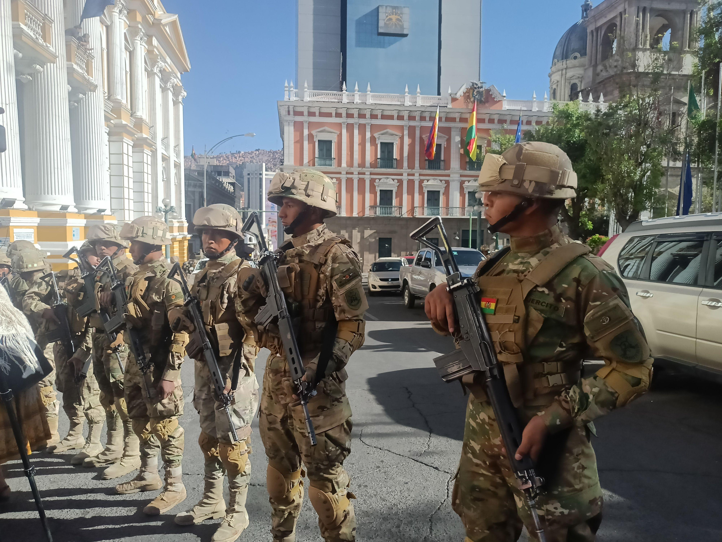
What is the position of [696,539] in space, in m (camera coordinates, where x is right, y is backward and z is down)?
(1.94, -2.90, 1.55)

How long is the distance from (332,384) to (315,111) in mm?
35482

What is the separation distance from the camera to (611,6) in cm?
4103

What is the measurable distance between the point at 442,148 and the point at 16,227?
3130 centimetres

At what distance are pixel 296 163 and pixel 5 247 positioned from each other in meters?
29.3

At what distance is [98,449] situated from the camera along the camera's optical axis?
4.21 m

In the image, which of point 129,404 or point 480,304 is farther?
point 129,404

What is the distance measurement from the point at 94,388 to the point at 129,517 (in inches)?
61.5

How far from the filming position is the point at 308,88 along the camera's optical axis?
5784 cm

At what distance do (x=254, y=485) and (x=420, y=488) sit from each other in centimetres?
122

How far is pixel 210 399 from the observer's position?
3180 millimetres

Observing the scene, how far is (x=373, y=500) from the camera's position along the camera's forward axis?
343cm

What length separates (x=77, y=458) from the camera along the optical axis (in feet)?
13.4

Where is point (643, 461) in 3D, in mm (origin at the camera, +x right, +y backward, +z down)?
(2226, -3957, 1504)

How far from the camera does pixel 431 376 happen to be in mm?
6754

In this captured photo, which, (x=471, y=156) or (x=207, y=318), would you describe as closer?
(x=207, y=318)

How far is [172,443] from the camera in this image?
349cm

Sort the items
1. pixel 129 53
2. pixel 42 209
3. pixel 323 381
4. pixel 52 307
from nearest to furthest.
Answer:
pixel 323 381 < pixel 52 307 < pixel 42 209 < pixel 129 53

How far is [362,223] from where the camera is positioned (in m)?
36.9

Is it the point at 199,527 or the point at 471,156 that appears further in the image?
the point at 471,156

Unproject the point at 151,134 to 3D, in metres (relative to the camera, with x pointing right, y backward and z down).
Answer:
(-9.78, -23.48, -6.36)

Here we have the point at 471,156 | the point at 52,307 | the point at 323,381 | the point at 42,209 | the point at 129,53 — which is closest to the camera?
the point at 323,381

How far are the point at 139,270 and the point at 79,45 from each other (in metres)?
14.0
